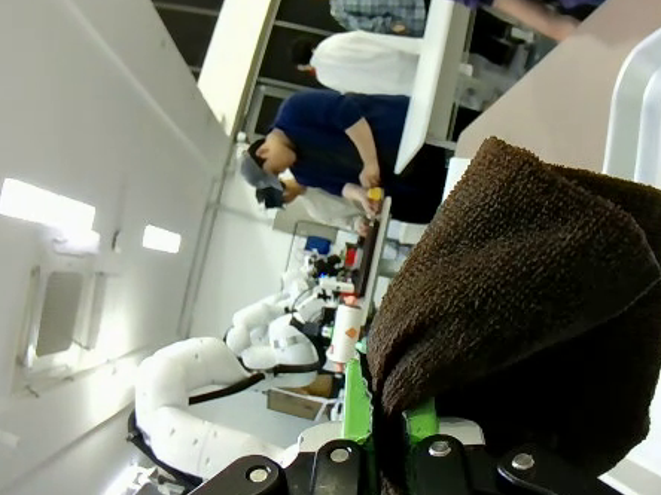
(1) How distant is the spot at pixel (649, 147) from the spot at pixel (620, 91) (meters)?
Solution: Approximately 0.063 m.
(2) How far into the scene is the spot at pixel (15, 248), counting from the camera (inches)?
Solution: Approximately 94.6 in.
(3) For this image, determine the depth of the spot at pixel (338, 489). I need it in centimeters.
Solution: Approximately 9.2 cm.
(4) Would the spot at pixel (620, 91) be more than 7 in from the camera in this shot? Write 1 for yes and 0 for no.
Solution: 1
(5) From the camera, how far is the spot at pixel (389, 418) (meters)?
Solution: Approximately 0.120 m.
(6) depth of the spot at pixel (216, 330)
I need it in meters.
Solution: Approximately 5.522 m.
